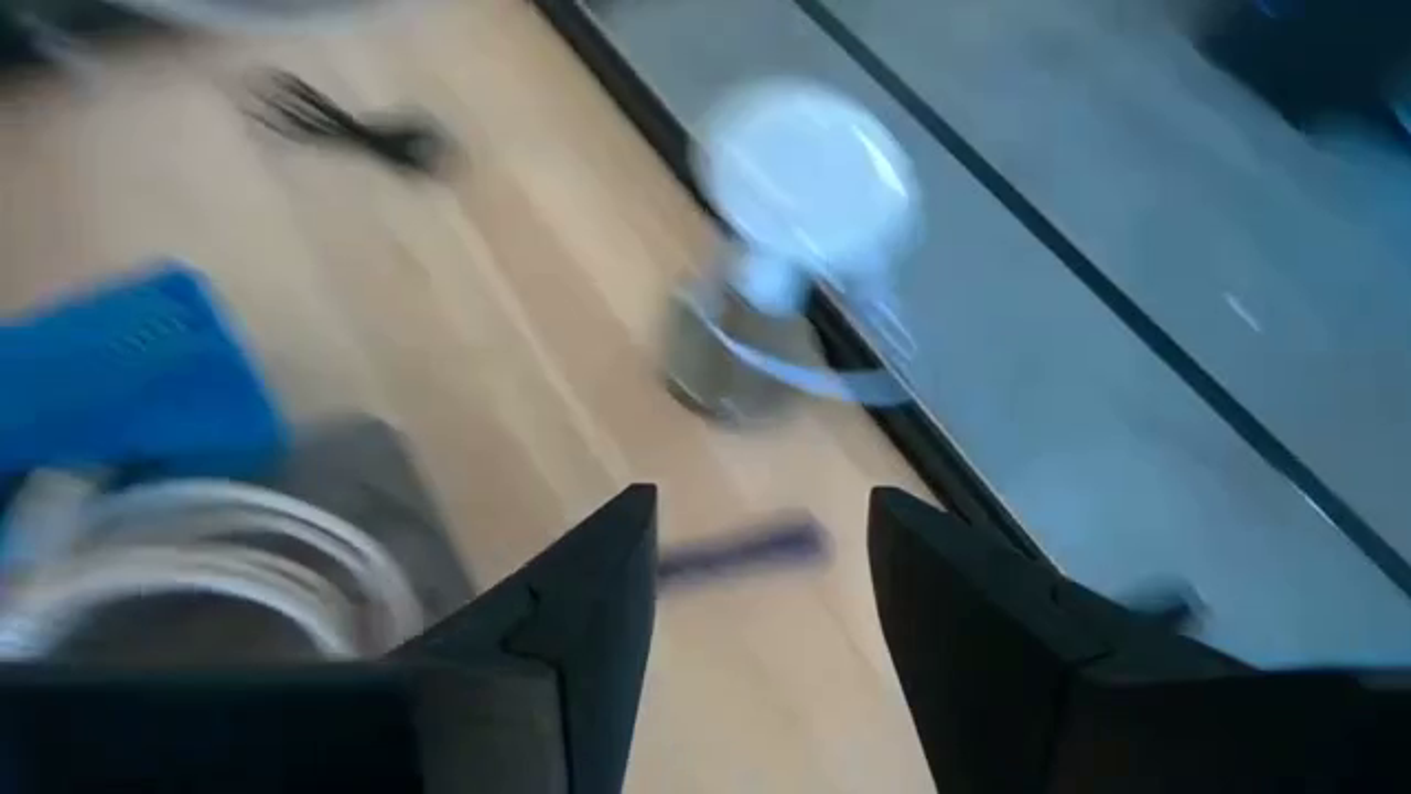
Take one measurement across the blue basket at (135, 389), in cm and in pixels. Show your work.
Real size: about 9.7 cm
Opposite edges: (144, 274), (144, 464)
Size in the image = 464 - 274 = 190 px
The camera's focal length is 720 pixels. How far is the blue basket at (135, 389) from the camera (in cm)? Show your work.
Depth = focal length * real size / size in the image = 720 * 9.7 / 190 = 36.8 cm
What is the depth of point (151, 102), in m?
0.476
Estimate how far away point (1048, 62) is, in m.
2.104
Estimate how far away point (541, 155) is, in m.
0.507
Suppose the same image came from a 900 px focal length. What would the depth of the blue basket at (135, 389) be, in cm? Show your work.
Depth = focal length * real size / size in the image = 900 * 9.7 / 190 = 45.9 cm
